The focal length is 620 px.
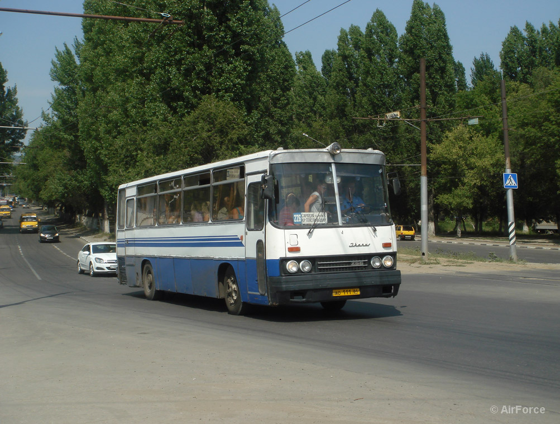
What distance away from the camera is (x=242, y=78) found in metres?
32.8

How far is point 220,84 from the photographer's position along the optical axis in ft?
105

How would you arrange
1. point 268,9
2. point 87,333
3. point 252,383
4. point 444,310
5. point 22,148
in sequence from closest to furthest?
1. point 252,383
2. point 87,333
3. point 444,310
4. point 268,9
5. point 22,148

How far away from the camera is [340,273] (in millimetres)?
11164

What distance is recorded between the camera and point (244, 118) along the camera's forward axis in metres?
32.2

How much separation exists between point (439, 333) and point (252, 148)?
21.1 metres

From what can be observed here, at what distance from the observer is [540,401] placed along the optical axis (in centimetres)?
605

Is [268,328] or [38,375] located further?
[268,328]

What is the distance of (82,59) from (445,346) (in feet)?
168

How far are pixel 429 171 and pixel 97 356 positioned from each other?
60.4 metres

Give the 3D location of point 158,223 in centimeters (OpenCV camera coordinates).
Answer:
(-319, 31, 1634)

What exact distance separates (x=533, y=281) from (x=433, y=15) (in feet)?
159

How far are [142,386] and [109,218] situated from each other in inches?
2386

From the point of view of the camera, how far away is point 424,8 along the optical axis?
6259cm

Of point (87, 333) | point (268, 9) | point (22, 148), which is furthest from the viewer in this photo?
point (22, 148)

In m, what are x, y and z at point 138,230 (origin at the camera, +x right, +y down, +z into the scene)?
(-4.07, 0.53, 17.81)

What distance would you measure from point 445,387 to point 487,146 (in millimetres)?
58281

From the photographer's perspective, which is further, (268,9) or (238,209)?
(268,9)

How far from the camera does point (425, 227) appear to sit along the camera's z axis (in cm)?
2833

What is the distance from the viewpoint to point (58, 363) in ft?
27.5

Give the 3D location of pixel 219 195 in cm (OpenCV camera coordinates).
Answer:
(-129, -36, 1327)

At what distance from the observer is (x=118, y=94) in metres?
39.7

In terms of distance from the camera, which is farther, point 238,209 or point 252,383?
point 238,209
